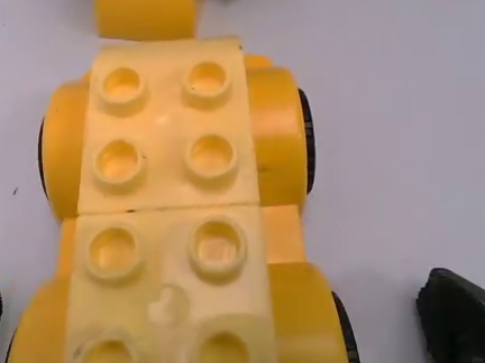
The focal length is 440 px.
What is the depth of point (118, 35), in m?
0.14
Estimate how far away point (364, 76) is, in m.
0.13
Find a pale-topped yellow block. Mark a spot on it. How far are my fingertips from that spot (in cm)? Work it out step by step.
Where the fingertips would meet: at (207, 292), depth: about 9.5 cm
Pale-topped yellow block: at (168, 320), depth: about 6.2 cm
Forward = object depth - fingertip depth = 6.2 - 9.5 = -3.3 cm
Right of the fingertips: about -0.6 cm
Down from the fingertips: about -0.8 cm
Total distance = sqrt(forward^2 + right^2 + down^2) = sqrt((-3.3)^2 + (-0.6)^2 + (-0.8)^2) = 3.4 cm
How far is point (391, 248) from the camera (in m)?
0.11
